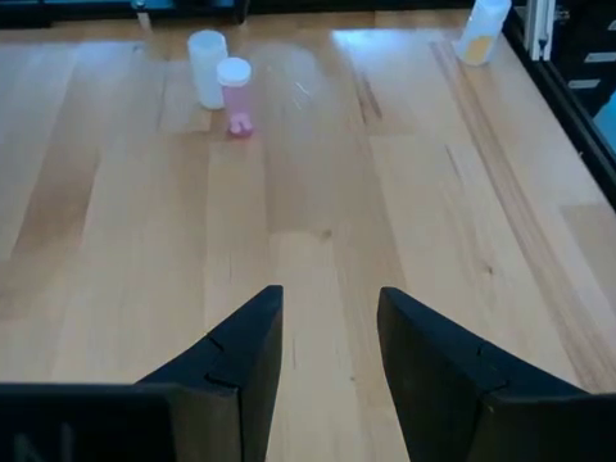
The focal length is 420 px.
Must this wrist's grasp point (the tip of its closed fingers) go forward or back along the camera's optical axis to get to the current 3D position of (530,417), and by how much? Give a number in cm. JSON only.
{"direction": "back", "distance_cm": 6.3}

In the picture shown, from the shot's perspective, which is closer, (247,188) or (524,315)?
(524,315)

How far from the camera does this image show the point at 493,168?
0.360 meters

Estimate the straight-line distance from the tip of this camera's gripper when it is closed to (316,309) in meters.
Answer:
0.175

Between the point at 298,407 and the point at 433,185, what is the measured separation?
0.676 feet

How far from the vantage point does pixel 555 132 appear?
389 mm

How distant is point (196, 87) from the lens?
375mm

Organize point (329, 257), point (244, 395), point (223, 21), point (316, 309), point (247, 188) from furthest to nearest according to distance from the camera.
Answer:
point (223, 21) → point (247, 188) → point (329, 257) → point (316, 309) → point (244, 395)

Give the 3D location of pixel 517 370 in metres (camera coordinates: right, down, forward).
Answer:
(0.031, 0.021, 0.063)

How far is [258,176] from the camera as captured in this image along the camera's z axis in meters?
0.344

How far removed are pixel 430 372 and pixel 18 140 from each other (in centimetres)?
41.0

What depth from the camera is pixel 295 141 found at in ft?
1.207

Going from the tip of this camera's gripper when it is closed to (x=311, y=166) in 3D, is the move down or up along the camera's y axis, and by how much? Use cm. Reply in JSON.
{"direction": "up", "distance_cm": 7.5}

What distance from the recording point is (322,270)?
29.8cm

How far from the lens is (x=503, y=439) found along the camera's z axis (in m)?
0.051

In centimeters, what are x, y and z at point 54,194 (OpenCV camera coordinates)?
(-20.4, -2.9, 32.5)

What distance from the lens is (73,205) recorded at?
320mm

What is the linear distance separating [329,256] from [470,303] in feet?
0.338

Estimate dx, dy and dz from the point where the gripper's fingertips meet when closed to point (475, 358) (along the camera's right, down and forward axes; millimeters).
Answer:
(20, 0, -43)

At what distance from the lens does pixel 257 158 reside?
0.355 metres

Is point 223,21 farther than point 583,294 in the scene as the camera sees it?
Yes

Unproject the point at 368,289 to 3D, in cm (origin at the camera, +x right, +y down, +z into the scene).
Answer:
(4.2, 4.1, 29.1)

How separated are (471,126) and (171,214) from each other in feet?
0.918

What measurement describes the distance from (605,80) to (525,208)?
40.5 centimetres

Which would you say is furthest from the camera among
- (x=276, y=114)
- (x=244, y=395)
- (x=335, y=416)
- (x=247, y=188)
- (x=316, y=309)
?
(x=276, y=114)

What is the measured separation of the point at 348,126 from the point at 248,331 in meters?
0.329

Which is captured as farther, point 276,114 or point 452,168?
point 276,114
